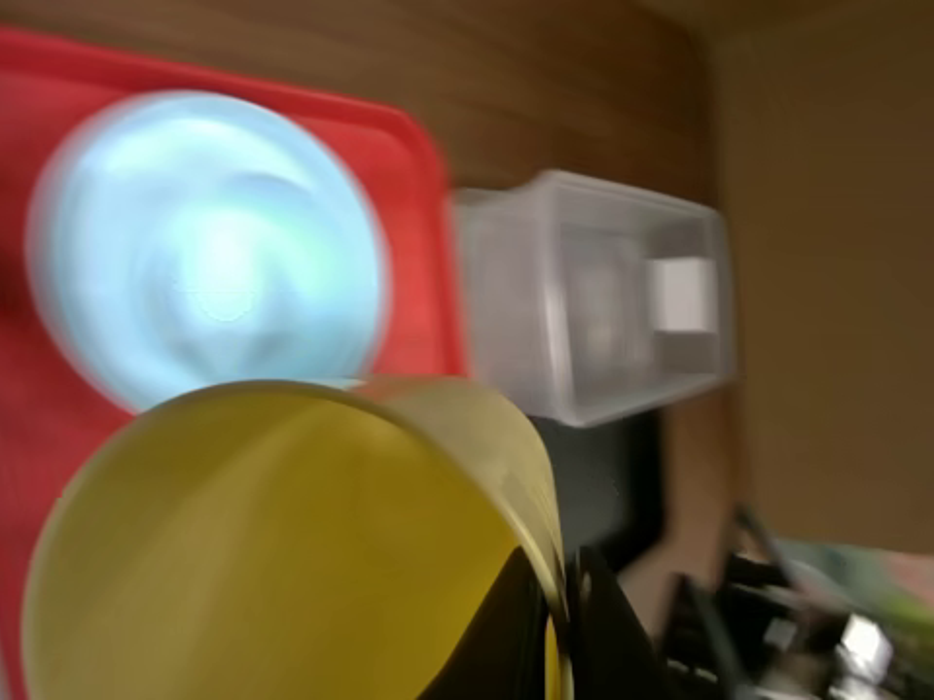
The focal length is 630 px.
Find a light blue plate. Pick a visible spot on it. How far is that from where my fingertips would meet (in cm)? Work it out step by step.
Where the fingertips would meet: at (555, 575), depth ≈ 9.5 cm
Light blue plate: at (207, 255), depth ≈ 34.1 cm
Forward = object depth − fingertip depth = 34.1 − 9.5 = 24.6 cm
Right of the fingertips ≈ -19.2 cm
Down from the fingertips ≈ -8.6 cm
Distance = √(forward² + right² + down²) = √(24.6² + (-19.2)² + (-8.6)²) = 32.4 cm
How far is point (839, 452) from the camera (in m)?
0.899
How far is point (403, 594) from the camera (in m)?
0.146
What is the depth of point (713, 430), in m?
0.896
